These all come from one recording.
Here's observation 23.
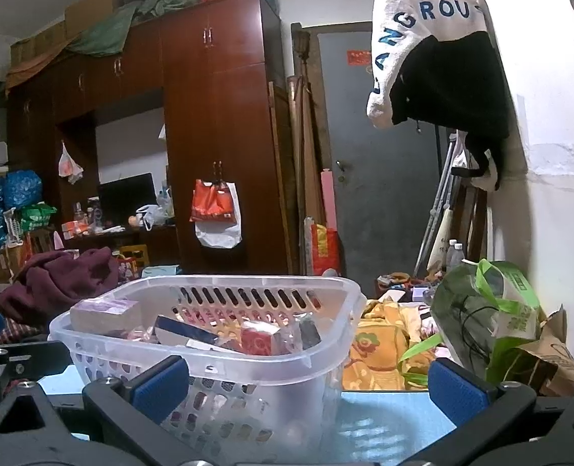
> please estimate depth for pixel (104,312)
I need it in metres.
0.33
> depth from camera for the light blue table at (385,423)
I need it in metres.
0.32
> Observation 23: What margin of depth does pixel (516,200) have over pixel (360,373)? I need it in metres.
0.27
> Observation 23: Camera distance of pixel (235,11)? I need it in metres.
2.30
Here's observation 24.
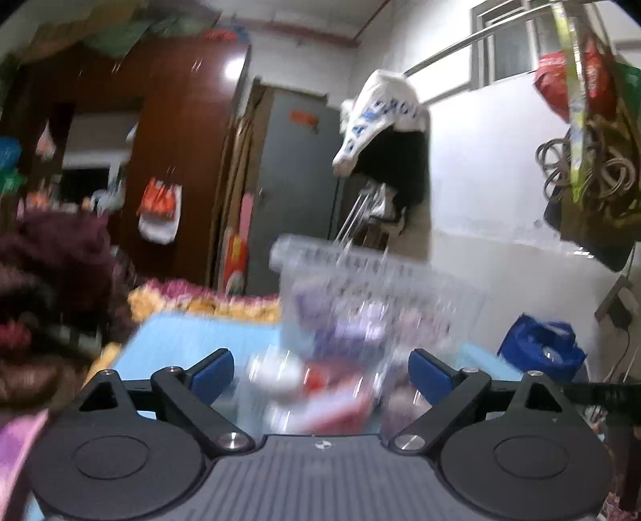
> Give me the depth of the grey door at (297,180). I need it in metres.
2.65
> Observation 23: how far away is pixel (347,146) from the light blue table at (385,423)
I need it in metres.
2.46
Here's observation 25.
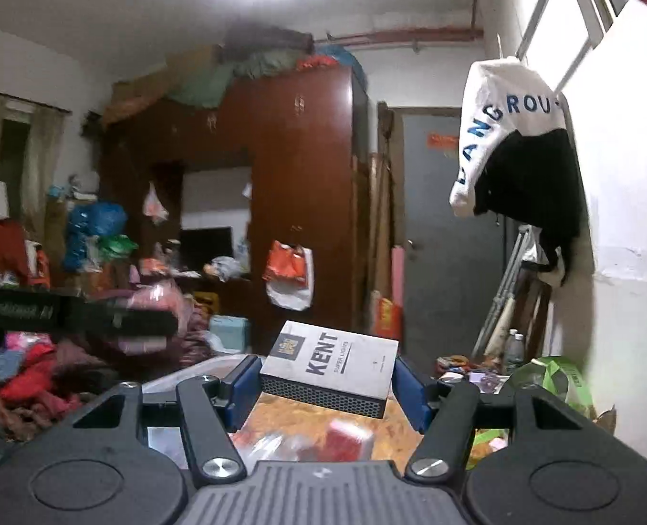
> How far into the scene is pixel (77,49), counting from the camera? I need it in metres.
2.69
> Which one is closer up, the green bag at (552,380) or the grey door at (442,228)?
green bag
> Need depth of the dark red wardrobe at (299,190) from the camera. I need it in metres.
2.50
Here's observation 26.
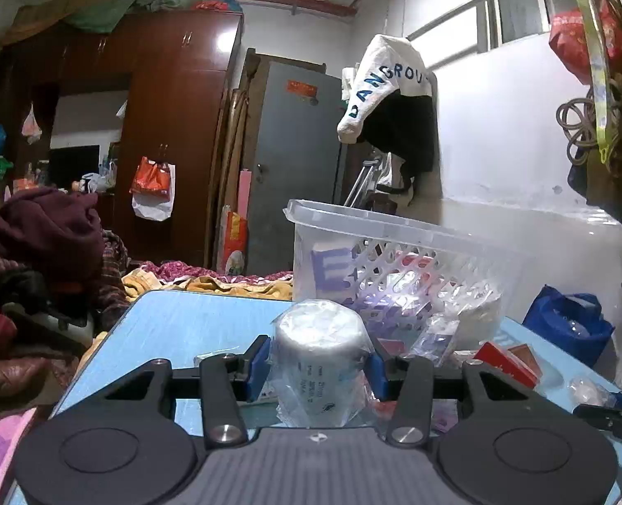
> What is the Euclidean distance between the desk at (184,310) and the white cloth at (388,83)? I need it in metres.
1.23
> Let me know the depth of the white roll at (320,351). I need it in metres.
0.12
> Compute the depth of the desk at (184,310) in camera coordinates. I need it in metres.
0.32
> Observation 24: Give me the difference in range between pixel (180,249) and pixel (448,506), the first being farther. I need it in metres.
2.17
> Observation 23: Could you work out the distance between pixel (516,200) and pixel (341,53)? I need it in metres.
1.90
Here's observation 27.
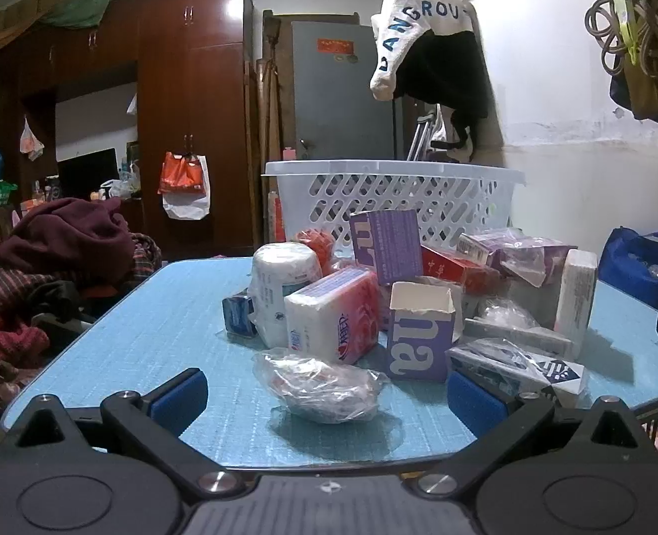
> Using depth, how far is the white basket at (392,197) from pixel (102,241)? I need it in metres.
0.81
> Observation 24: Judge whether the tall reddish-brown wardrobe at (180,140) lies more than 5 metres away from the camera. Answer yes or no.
No
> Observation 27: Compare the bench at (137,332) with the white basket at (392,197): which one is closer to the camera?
bench
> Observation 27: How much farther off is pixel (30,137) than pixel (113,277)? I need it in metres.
1.31
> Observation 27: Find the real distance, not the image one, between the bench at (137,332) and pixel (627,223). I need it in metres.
0.99
